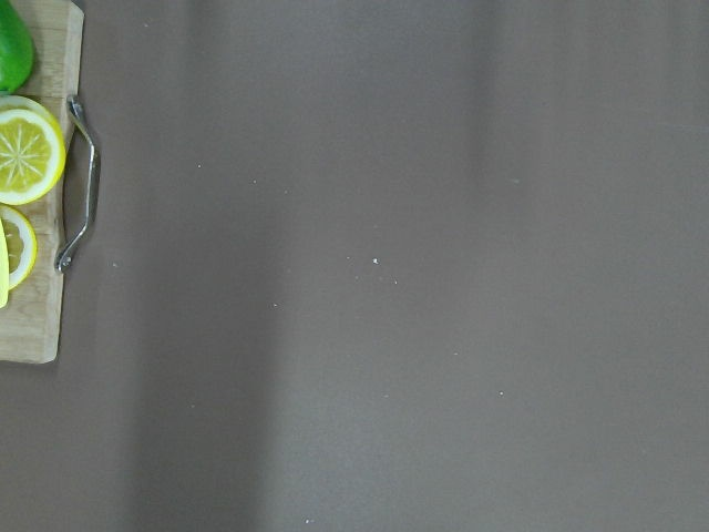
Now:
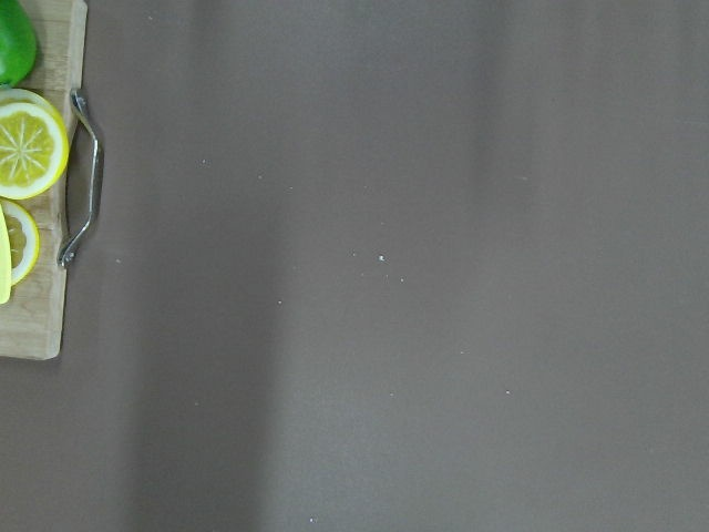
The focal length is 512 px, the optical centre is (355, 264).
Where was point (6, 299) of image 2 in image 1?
[4, 304]
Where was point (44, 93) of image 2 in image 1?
[42, 100]
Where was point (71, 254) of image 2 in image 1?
[68, 258]
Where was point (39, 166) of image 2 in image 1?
[36, 172]
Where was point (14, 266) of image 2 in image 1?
[12, 271]
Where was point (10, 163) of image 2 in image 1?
[7, 169]
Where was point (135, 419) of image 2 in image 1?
[132, 422]
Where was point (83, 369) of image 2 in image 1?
[80, 372]
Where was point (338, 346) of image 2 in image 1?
[333, 348]
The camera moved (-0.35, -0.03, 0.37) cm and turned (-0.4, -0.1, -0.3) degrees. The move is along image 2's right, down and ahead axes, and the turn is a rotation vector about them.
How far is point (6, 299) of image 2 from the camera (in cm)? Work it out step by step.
In image 1: (4, 304)
Lens distortion: small
With the camera's turn undone = (4, 304) rotated by (0.4, 0.1, 0.3) degrees = (5, 299)
Shift in x = 5 - 6 = -1 px, too small to triangulate
Estimated depth ≈ 32.5 cm
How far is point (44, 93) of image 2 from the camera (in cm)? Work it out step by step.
In image 1: (42, 100)
Lens distortion: small
With the camera's turn undone = (42, 100) rotated by (0.4, 0.1, 0.3) degrees = (43, 95)
Shift in y = 95 - 93 = 2 px, too small to triangulate
Estimated depth ≈ 32.9 cm
